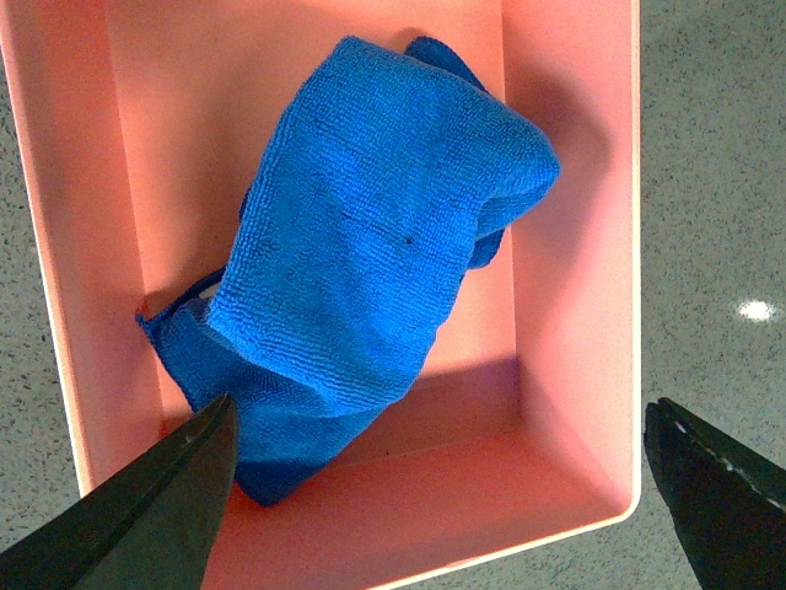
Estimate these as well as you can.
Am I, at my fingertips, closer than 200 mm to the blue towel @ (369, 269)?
yes

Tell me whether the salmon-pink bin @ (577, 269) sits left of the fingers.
no

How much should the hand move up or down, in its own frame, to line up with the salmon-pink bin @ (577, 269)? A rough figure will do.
down: 5 cm

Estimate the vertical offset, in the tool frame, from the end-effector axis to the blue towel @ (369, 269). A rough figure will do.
down: 2 cm

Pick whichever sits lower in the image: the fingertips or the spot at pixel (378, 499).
the spot at pixel (378, 499)

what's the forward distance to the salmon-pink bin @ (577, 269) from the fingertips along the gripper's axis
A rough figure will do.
roughly 16 cm

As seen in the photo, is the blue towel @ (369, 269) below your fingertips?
no

